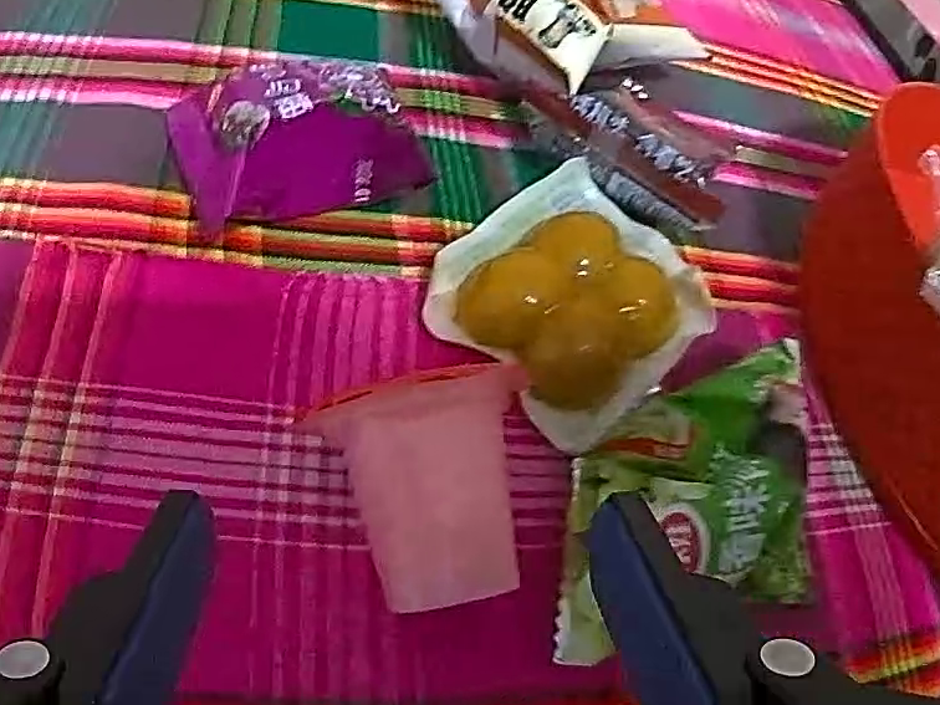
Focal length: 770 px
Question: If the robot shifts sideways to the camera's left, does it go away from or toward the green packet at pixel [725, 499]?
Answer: away from

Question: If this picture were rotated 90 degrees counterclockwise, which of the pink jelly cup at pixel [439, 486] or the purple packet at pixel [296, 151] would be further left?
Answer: the purple packet

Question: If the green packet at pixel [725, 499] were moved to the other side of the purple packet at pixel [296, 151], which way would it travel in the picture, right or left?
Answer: left

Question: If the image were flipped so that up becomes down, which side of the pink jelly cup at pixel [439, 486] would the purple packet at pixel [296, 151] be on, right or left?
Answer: left

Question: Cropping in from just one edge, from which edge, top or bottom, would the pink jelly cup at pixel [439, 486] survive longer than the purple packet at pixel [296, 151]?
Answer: top

